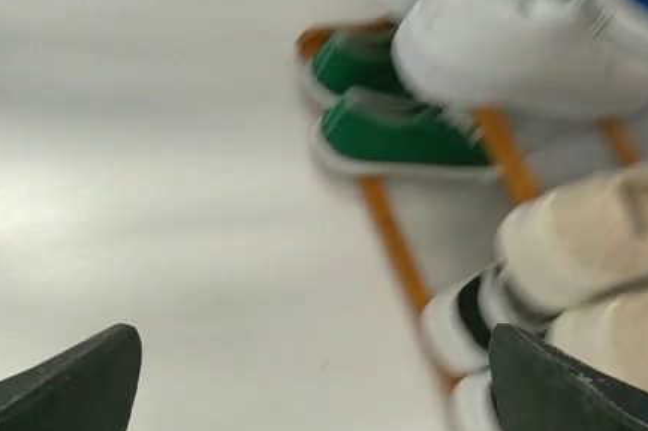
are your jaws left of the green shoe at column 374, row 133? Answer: yes
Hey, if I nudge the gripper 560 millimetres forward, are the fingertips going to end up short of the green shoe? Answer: no
